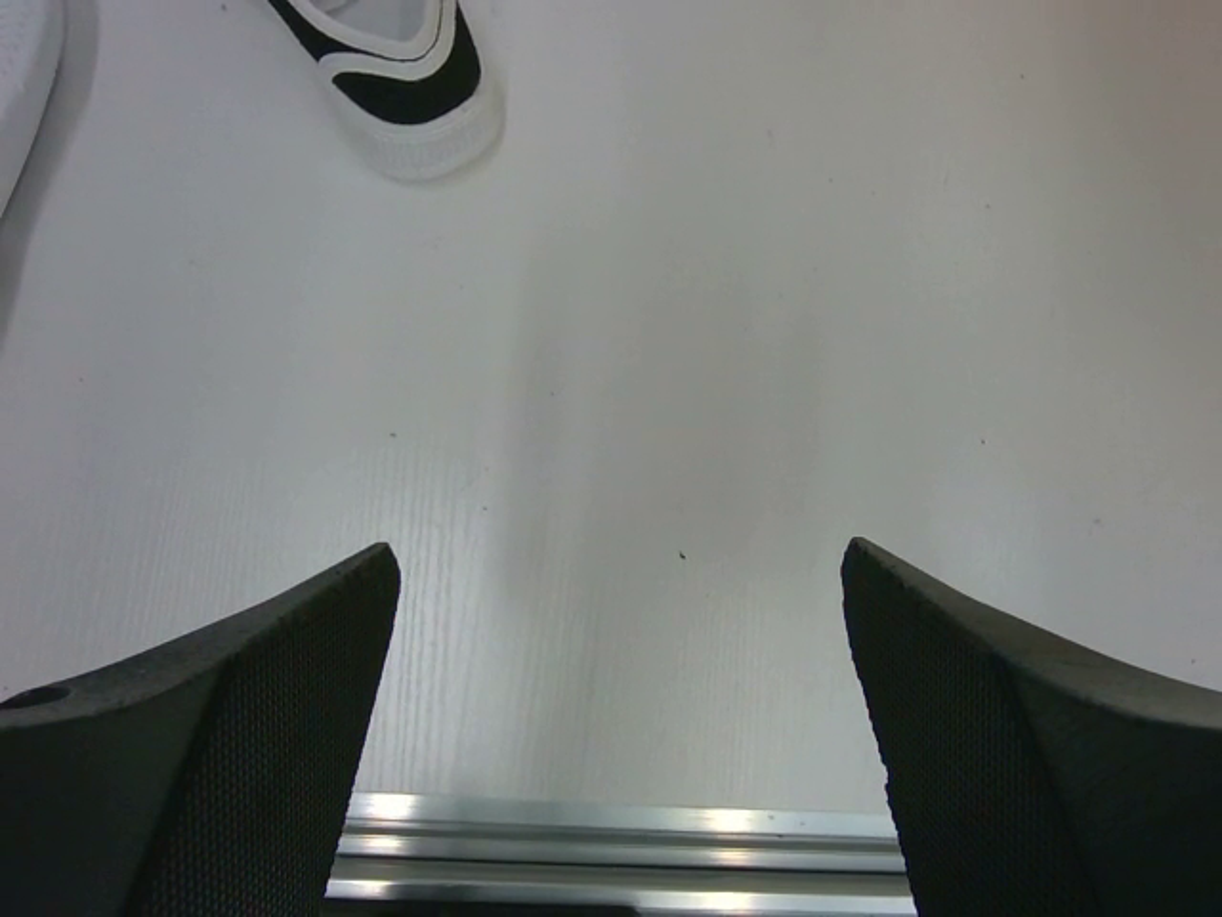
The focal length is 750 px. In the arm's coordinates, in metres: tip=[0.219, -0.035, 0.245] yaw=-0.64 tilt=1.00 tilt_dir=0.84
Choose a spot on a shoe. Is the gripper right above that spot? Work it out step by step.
Shoe: at (409, 86)
Going straight down, the gripper lands at: (554, 549)
Error right in the image ≈ -0.068 m
Error up in the image ≈ 0.202 m
Image right, in the arm's axes = (cos(yaw), sin(yaw)) = (cos(-0.64), sin(-0.64)) = (0.802, -0.597)
Image up, in the arm's axes = (-sin(yaw), cos(yaw)) = (0.597, 0.802)
Move = error right * image right + error up * image up = -0.068 * (0.802, -0.597) + 0.202 * (0.597, 0.802) = (0.066, 0.203) m
New position = tip + move = (0.219, -0.035) + (0.066, 0.203) = (0.285, 0.168) m
Length of the move = sqrt(0.066^2 + 0.203^2) = 0.213 m
Lined up (within 0.02 m)? 0.213 >= 0.02, so no
